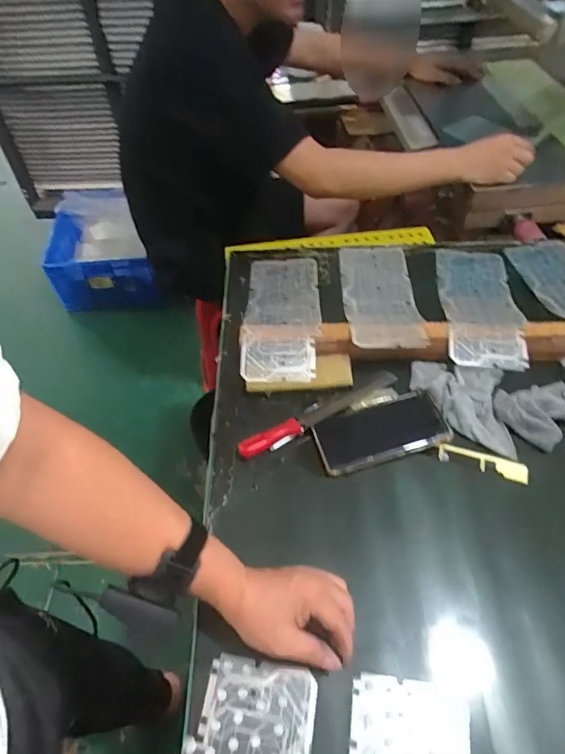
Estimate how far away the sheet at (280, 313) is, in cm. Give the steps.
Opposite edges: (278, 260), (278, 383)
Physical size across the view ≈ 19.0 cm
Apparent size = 383 - 260 = 123 px
Focal length ≈ 470 px
Depth = focal length · physical size / apparent size = 470 · 19.0 / 123 = 72.6 cm
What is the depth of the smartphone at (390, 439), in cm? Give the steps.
Opposite edges: (318, 453), (442, 415)
Physical size across the view ≈ 16.4 cm
Apparent size = √((442 - 318)² + (453 - 415)²) = 130 px
Depth = focal length · physical size / apparent size = 470 · 16.4 / 130 = 59.3 cm
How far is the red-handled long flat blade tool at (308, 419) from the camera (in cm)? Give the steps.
Opposite edges: (238, 455), (396, 378)
Physical size across the view ≈ 22.4 cm
Apparent size = √((396 - 238)² + (455 - 378)²) = 176 px
Depth = focal length · physical size / apparent size = 470 · 22.4 / 176 = 59.8 cm
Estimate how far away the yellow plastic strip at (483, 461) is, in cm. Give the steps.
Opposite edges: (437, 449), (528, 476)
Physical size across the view ≈ 11.4 cm
Apparent size = √((528 - 437)² + (476 - 449)²) = 95 px
Depth = focal length · physical size / apparent size = 470 · 11.4 / 95 = 56.4 cm
